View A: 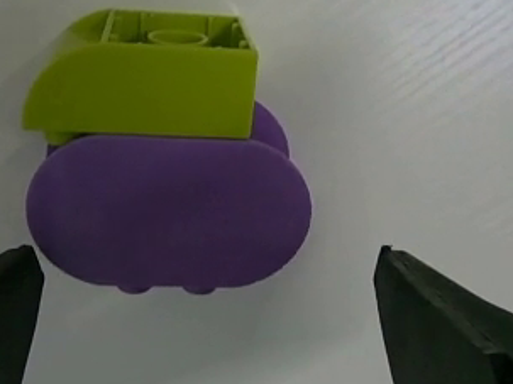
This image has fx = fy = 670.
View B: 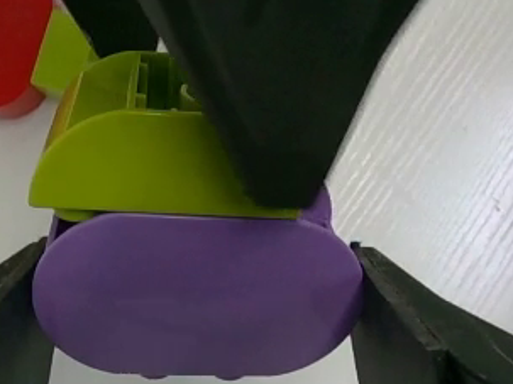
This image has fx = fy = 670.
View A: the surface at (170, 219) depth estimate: 14.7 cm
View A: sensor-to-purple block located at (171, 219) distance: 14.7 cm
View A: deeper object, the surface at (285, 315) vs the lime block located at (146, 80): the surface at (285, 315)
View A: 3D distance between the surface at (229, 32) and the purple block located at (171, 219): 4.6 cm
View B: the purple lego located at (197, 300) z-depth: 12.4 cm
